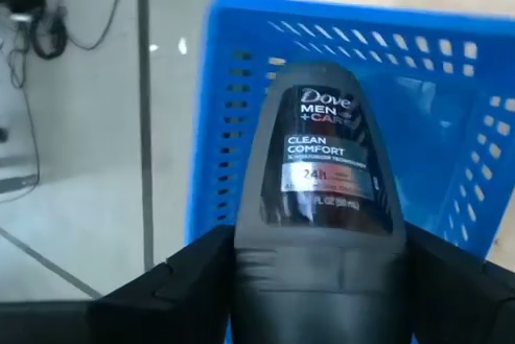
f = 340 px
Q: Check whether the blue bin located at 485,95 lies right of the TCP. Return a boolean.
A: true
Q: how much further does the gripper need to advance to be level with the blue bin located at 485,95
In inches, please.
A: 1.1in
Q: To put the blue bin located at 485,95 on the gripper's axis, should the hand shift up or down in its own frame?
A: up
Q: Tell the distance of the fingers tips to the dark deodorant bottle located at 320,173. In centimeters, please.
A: 2.9cm
